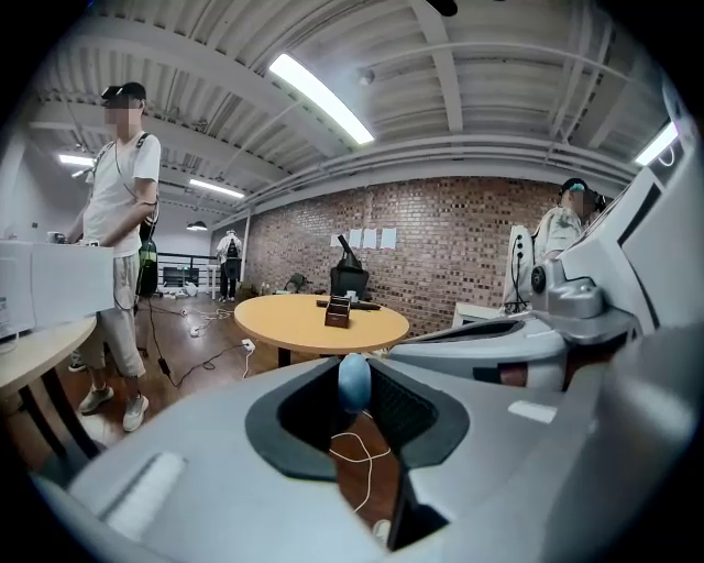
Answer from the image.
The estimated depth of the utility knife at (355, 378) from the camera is 0.08 m.
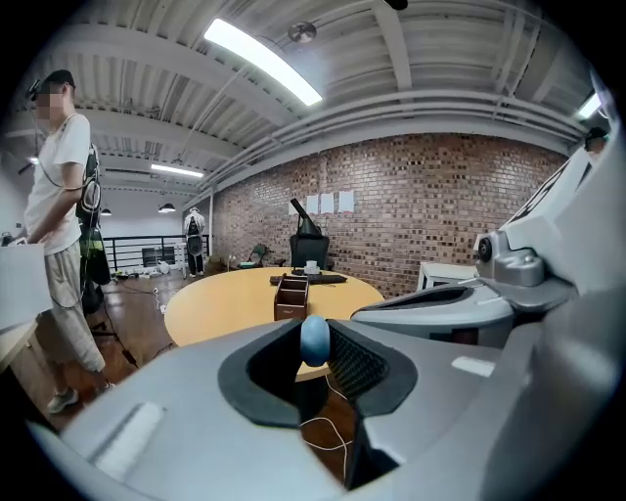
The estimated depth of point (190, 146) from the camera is 1.91 m.
